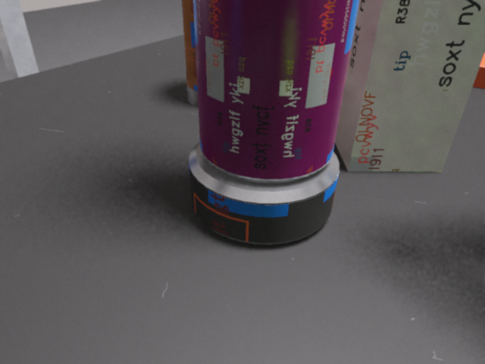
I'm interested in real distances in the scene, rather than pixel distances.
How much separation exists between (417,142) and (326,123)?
106 mm

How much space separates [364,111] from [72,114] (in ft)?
0.789

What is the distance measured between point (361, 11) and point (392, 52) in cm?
3.9

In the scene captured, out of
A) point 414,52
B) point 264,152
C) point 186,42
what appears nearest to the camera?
point 264,152

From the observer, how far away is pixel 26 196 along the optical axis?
0.243m

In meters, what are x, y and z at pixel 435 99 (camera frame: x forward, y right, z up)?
(0.244, 0.119, 0.051)

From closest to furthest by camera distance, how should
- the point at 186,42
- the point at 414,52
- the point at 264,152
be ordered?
the point at 264,152 < the point at 414,52 < the point at 186,42

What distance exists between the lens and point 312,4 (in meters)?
0.149

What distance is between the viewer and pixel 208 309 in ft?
0.581

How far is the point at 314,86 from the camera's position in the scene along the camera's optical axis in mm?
169

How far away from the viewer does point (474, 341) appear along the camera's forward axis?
0.166 m

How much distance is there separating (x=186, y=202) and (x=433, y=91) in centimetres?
16.4

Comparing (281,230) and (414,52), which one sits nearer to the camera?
(281,230)

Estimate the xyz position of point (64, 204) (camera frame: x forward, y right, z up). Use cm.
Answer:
(23.7, -10.7, -1.3)

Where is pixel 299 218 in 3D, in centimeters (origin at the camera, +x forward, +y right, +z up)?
(20.1, 2.9, -1.8)

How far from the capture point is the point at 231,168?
19.5cm

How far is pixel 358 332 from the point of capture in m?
0.169

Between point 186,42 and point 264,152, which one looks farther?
point 186,42

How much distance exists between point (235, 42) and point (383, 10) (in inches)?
4.03

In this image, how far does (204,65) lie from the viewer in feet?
0.584

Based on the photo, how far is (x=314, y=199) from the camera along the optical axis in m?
0.199

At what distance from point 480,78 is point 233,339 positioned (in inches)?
15.14
